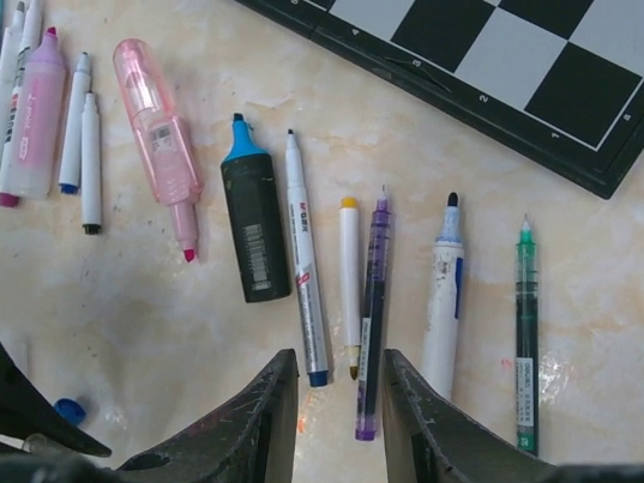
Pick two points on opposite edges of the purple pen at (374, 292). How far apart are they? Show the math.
Real size ≈ 11.8 cm
Endpoints: (364, 440), (381, 195)
Apparent size = √((381 − 364)² + (440 − 195)²) = 246 px
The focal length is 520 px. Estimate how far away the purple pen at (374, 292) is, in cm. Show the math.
Distance from the camera = focal length × real size ÷ apparent size = 520 × 11.8 ÷ 246 = 24.9 cm
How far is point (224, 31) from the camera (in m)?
0.288
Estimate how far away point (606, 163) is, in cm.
21.7
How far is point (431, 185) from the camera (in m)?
0.255
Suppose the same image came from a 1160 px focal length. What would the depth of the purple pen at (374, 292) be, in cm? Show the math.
Distance from the camera = focal length × real size ÷ apparent size = 1160 × 11.8 ÷ 246 = 55.6 cm
